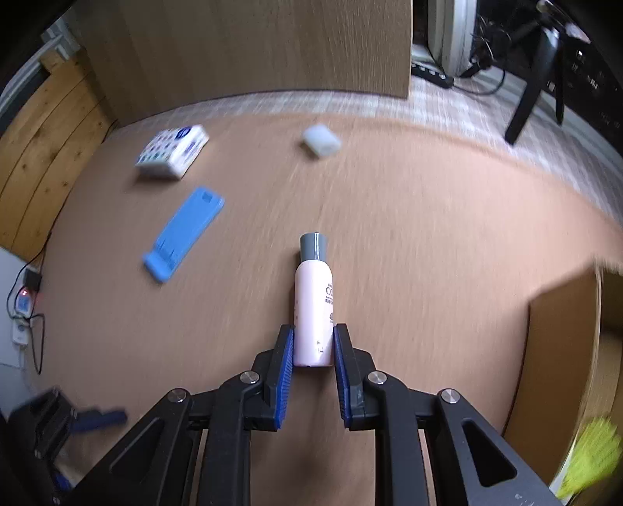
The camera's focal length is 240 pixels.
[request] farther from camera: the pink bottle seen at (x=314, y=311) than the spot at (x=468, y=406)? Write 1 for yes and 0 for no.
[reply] 1
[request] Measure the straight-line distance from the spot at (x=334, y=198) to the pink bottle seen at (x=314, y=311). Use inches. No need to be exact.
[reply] About 3 inches apart.
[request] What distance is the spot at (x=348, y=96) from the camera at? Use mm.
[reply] That's 193 millimetres.
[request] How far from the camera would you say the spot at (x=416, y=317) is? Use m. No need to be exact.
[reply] Close to 0.12 metres.
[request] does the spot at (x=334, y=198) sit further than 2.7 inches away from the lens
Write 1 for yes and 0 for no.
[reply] 1
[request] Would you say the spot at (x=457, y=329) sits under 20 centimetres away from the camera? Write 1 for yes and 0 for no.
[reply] 1
